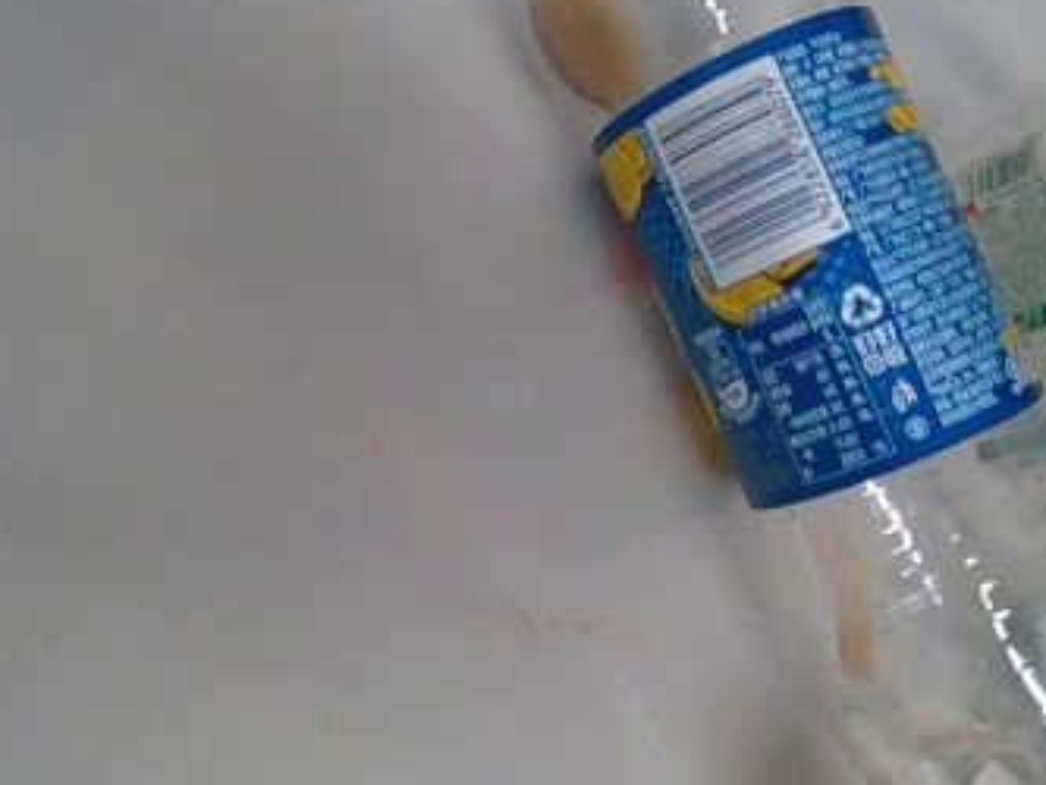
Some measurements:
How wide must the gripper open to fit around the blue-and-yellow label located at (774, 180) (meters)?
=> Probably around 0.05 m.
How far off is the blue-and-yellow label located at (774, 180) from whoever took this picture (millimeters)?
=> It's 208 mm away.
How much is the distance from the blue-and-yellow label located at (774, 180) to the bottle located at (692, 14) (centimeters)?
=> roughly 4 cm
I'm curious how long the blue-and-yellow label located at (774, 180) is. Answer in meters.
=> Around 0.07 m, longest side.
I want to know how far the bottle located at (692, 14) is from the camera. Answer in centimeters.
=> Around 22 cm.
